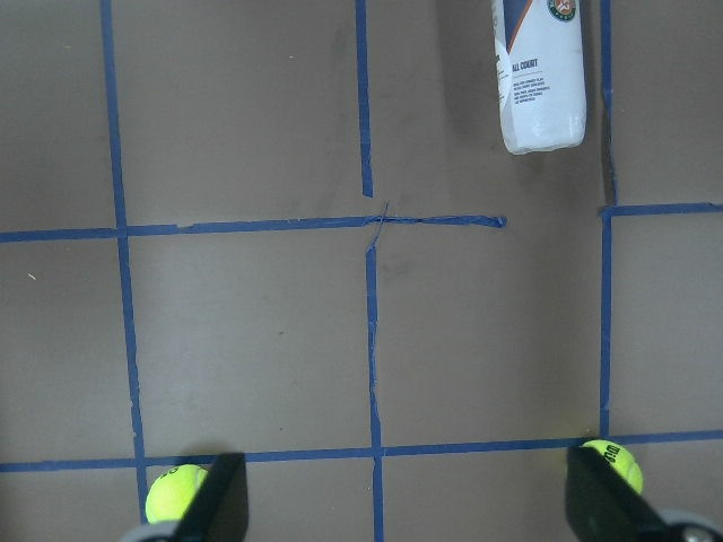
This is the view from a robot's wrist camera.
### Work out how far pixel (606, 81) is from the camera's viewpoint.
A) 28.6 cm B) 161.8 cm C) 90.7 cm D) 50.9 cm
D) 50.9 cm

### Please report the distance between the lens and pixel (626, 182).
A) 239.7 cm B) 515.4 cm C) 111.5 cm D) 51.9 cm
D) 51.9 cm

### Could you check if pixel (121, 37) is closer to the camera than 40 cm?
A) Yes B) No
B) No

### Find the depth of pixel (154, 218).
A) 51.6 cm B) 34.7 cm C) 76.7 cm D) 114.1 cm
A) 51.6 cm

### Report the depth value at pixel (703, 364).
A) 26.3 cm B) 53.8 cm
B) 53.8 cm

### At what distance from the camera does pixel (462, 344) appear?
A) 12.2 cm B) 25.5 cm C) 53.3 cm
C) 53.3 cm

